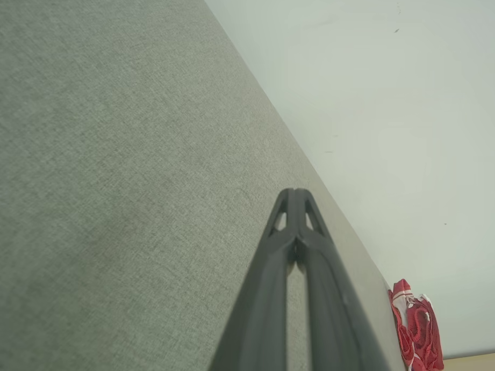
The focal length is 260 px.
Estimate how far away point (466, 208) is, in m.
0.70
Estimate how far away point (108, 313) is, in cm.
13.3
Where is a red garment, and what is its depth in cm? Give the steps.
Position in the image: (411, 308)
Edge pixels: (397, 329), (436, 321)
Size in the image = sqrt((436 - 397)**2 + (329 - 321)**2) = 40 px
True size ~ 9.2 cm
Depth = focal length * true size / size in the image = 260 * 9.2 / 40 = 59.8 cm
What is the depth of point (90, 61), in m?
0.17
